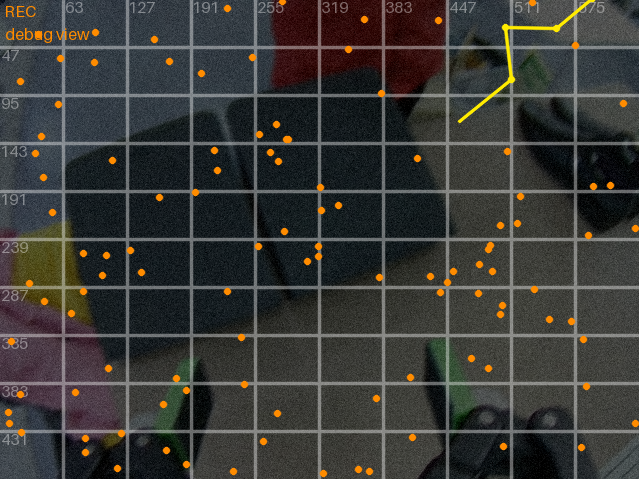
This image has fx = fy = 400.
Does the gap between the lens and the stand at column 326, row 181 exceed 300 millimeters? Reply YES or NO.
YES
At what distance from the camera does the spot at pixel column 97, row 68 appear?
2127 millimeters
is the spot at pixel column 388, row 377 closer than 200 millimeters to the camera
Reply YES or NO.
NO
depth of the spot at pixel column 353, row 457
407 millimeters
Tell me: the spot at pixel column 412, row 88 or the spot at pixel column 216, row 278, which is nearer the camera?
the spot at pixel column 216, row 278
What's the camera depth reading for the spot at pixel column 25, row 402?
665 millimeters
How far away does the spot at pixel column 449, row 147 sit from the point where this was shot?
602 millimeters
